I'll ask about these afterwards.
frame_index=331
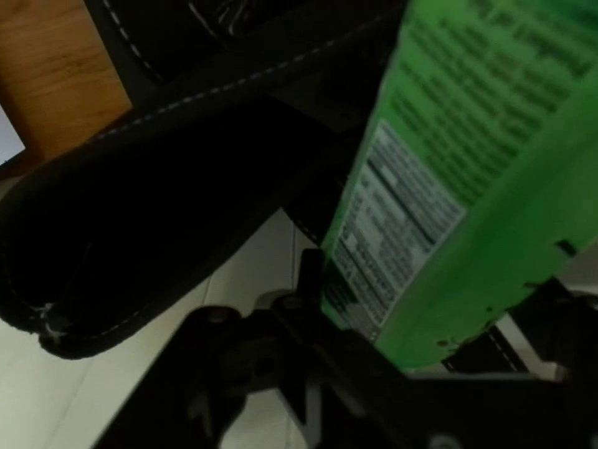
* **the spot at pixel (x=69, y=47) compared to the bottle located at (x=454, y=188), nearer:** the bottle located at (x=454, y=188)
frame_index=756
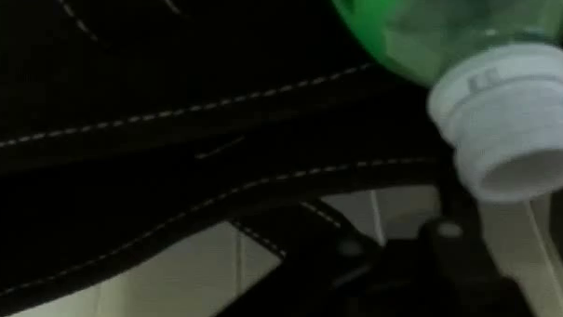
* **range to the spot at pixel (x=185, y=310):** 391 mm
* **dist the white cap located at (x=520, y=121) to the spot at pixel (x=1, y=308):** 210 mm
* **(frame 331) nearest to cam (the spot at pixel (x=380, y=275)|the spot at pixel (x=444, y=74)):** the spot at pixel (x=444, y=74)
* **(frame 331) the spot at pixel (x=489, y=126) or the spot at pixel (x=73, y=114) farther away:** the spot at pixel (x=73, y=114)
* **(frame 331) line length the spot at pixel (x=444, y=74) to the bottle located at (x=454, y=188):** 23 mm
